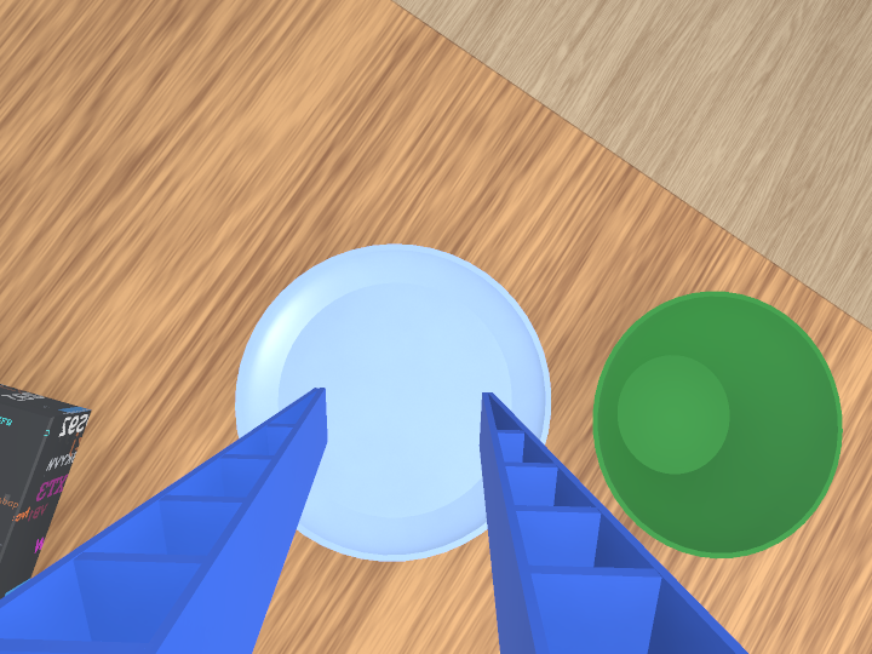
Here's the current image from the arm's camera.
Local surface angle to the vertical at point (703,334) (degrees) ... 37
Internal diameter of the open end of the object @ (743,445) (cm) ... 11
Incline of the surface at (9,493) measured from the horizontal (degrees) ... 0
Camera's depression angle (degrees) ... 83
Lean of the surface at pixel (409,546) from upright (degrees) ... 55
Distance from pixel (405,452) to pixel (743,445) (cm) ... 17
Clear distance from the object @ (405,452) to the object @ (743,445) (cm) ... 2
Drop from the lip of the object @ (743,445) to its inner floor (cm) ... 4
